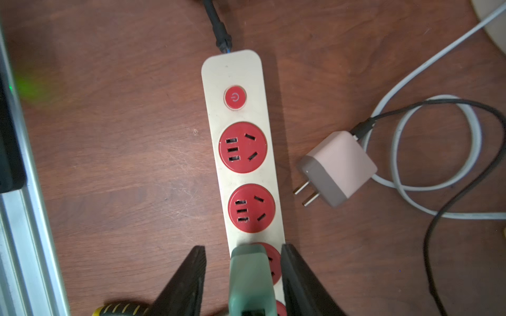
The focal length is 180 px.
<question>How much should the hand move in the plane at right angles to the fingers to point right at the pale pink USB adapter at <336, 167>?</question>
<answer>right 6.6 centimetres, up 2.3 centimetres</answer>
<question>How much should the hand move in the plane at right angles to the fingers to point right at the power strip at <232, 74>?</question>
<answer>left 1.0 centimetres, up 8.0 centimetres</answer>
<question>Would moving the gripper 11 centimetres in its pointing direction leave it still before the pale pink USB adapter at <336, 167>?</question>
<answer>no</answer>
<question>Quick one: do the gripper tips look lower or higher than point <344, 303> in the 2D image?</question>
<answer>higher</answer>
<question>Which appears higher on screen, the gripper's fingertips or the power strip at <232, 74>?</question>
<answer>the power strip at <232, 74></answer>
